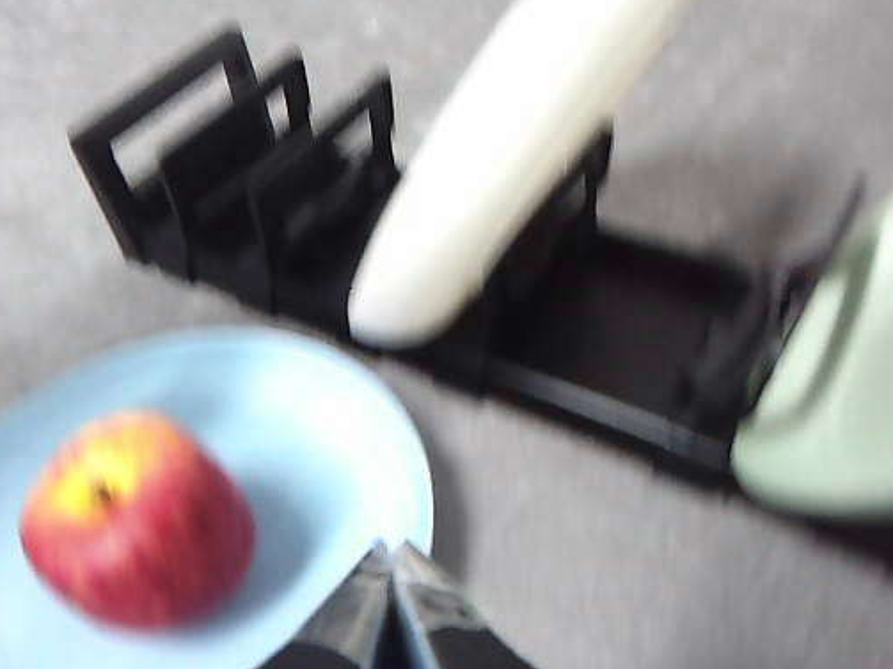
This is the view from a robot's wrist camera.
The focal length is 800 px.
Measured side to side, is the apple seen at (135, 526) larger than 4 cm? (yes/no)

yes

